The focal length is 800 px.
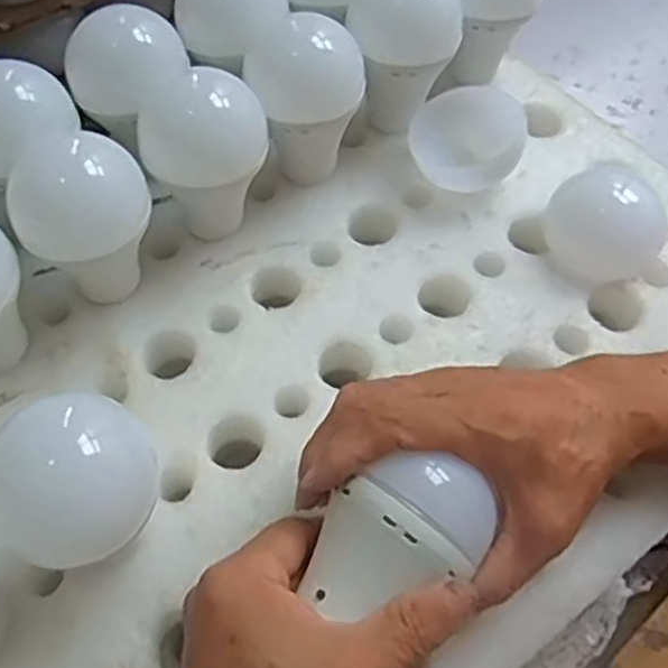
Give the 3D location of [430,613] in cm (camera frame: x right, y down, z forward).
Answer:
(3.5, 10.1, 30.3)

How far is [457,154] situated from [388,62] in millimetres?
75

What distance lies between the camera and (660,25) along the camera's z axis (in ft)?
2.20

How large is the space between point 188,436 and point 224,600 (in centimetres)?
11.4

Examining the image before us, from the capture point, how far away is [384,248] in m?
0.46

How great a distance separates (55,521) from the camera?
302mm

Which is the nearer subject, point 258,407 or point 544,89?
point 258,407

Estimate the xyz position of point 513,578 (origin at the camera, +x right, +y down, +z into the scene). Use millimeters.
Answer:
(72, 97, 333)

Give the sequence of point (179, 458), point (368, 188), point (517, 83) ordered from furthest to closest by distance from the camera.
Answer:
point (517, 83) > point (368, 188) > point (179, 458)

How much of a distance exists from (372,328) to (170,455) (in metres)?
0.13

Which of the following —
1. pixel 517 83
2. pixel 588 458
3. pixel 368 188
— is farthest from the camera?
pixel 517 83

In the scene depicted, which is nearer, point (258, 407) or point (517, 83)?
point (258, 407)

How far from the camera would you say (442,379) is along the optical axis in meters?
0.35

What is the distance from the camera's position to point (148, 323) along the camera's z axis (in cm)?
43.3

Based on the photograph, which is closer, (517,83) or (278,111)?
(278,111)

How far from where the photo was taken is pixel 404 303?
0.45m

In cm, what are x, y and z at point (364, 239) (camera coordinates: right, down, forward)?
(1.8, -5.6, 46.5)

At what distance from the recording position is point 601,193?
446 millimetres

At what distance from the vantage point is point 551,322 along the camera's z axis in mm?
440

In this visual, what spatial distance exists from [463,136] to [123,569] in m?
0.31

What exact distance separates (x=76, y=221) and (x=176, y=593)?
175 millimetres

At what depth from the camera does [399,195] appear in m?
0.48

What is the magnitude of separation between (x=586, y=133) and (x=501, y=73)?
0.07m
